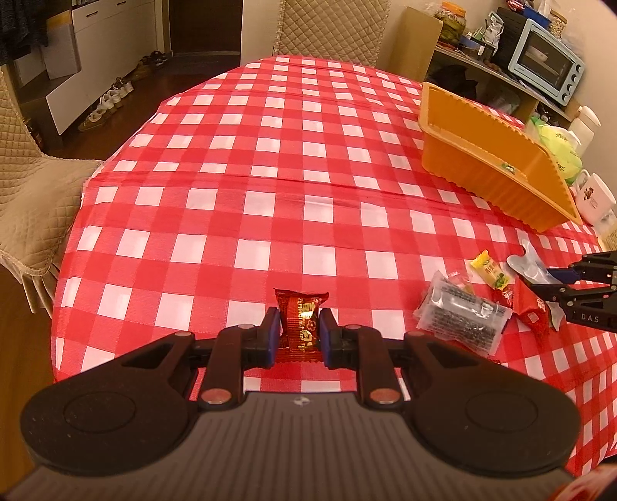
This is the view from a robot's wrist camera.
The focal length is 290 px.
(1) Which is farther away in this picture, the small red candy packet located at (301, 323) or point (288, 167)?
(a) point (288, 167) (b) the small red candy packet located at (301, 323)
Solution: (a) point (288, 167)
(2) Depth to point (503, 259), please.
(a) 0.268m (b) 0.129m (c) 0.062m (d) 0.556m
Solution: (a) 0.268m
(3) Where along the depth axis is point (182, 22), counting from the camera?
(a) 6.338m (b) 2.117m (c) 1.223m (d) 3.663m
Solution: (b) 2.117m
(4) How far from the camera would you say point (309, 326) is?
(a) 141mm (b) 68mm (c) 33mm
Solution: (a) 141mm
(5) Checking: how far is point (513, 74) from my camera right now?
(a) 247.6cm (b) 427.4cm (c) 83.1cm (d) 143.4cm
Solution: (c) 83.1cm
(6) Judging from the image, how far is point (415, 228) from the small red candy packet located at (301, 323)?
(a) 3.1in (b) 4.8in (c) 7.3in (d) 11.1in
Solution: (c) 7.3in
